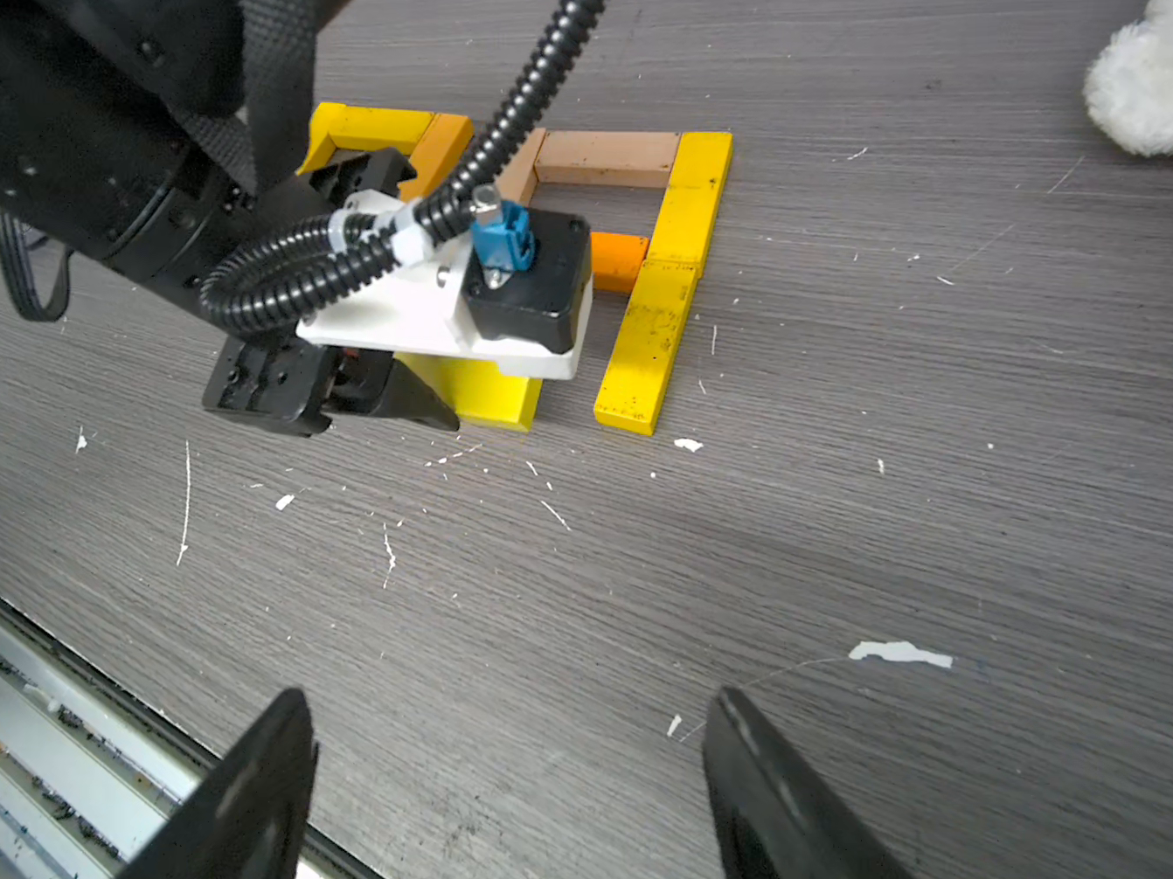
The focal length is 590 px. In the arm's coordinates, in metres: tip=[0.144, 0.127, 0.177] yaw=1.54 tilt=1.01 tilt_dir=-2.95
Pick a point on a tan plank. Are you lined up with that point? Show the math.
Tan plank: at (605, 158)
Where the gripper would land if lowered straight down: (661, 724)
Gap right in the picture ≈ -0.003 m
Gap up in the picture ≈ 0.281 m
Picture right, in the arm's axes = (cos(yaw), sin(yaw)) = (cos(1.54), sin(1.54)) = (0.031, 1.000)
Picture up, in the arm's axes = (-sin(yaw), cos(yaw)) = (-1.000, 0.031)
Move = gap right × picture right + gap up × picture up = -0.003 × (0.031, 1.000) + 0.281 × (-1.000, 0.031) = (-0.281, 0.006) m
New position = tip + move = (0.144, 0.127) + (-0.281, 0.006) = (-0.137, 0.133) m
Distance to move = √((-0.281)² + 0.006²) = 0.281 m
Lined up (within 0.02 m)? 0.281 ≥ 0.02, so no
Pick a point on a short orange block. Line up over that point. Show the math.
Short orange block: at (618, 260)
Where the gripper would land if lowered straight down: (661, 724)
Gap right in the picture ≈ 0.000 m
Gap up in the picture ≈ 0.209 m
Picture right, in the arm's axes = (cos(yaw), sin(yaw)) = (cos(1.54), sin(1.54)) = (0.031, 1.000)
Picture up, in the arm's axes = (-sin(yaw), cos(yaw)) = (-1.000, 0.031)
Move = gap right × picture right + gap up × picture up = 0.000 × (0.031, 1.000) + 0.209 × (-1.000, 0.031) = (-0.209, 0.006) m
New position = tip + move = (0.144, 0.127) + (-0.209, 0.006) = (-0.065, 0.133) m
Distance to move = √((-0.209)² + 0.006²) = 0.209 m
Lined up already (within 0.02 m)? 0.209 ≥ 0.02, so no
